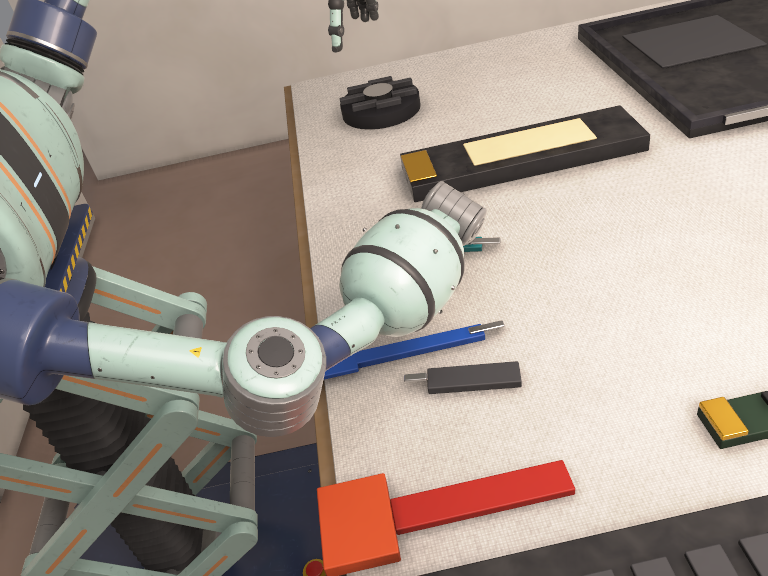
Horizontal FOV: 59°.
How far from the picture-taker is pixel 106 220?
2.821 m

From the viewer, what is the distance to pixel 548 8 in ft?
9.618

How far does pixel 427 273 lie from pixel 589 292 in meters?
0.370

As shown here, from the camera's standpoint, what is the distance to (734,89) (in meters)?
1.310

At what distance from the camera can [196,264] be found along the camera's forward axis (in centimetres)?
247.0

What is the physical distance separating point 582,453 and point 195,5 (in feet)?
8.349

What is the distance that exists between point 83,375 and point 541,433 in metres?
0.508

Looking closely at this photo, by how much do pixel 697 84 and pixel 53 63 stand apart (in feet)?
3.830

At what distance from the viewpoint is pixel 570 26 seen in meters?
1.730

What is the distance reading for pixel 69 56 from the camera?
952 millimetres

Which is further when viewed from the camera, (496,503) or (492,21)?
(492,21)

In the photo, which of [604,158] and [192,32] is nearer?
[604,158]

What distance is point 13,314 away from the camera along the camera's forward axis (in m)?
0.584

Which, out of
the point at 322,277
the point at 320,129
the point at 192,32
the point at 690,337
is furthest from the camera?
the point at 192,32

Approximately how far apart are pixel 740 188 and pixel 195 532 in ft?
3.745

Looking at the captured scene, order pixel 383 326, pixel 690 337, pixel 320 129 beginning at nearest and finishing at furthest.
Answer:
pixel 383 326 → pixel 690 337 → pixel 320 129

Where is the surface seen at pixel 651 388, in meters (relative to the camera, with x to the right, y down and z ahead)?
(0.328, 0.123, 0.827)

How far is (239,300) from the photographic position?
2268 millimetres

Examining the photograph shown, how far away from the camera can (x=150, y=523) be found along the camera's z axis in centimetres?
114.6

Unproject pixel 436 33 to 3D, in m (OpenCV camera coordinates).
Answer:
(0.228, -1.106, 2.925)

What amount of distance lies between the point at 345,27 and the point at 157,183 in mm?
1069

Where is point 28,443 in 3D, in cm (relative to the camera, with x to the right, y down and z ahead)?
(-101.6, 44.4, 192.4)

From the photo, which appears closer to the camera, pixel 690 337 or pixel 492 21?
pixel 690 337
